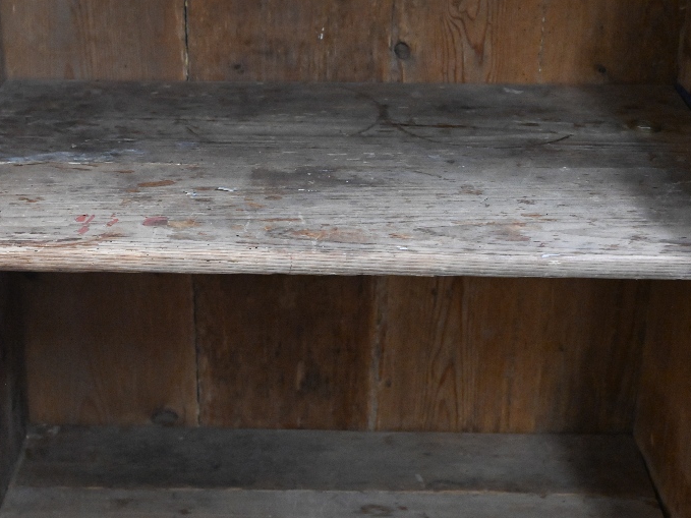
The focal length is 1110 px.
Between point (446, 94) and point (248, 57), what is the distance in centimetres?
27

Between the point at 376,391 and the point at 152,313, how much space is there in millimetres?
356

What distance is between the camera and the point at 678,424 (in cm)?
150

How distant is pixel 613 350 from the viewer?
1.68 m

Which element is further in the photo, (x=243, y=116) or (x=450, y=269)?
(x=243, y=116)

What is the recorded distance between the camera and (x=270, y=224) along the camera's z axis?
114cm

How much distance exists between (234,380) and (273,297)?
0.48 feet

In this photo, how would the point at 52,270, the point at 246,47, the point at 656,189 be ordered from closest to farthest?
the point at 52,270 < the point at 656,189 < the point at 246,47

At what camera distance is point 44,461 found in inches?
63.5

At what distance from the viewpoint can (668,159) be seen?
4.38 ft

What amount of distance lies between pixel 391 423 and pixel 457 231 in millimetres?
632

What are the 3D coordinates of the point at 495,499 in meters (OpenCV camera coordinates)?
(0.21, 0.34, 1.58)

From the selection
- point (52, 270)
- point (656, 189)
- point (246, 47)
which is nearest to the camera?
point (52, 270)

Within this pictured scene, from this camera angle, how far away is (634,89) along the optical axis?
5.04 ft

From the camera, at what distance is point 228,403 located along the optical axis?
5.54 ft

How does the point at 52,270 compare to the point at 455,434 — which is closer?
the point at 52,270

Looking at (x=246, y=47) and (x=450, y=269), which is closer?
(x=450, y=269)

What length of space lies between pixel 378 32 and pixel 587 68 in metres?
0.29

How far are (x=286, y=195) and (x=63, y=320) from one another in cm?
57

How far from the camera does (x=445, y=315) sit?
165cm

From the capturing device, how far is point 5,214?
1153 millimetres

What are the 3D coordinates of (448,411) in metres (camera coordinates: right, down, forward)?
(0.16, 0.23, 1.70)

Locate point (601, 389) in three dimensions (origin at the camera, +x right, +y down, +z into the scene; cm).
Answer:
(39, 20, 170)
